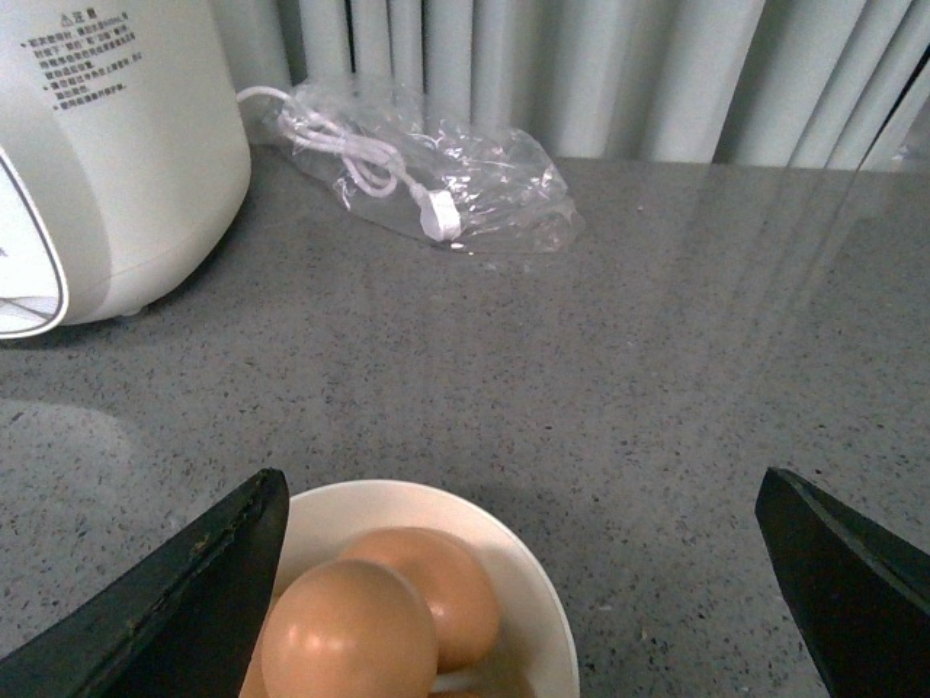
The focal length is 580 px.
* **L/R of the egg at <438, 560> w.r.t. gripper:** left
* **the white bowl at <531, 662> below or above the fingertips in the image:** below
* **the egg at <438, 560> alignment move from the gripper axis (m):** left by 0.02; down by 0.08
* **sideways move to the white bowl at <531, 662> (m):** right by 0.01
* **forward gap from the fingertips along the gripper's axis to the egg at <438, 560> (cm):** 5
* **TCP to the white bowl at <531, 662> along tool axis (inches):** 1
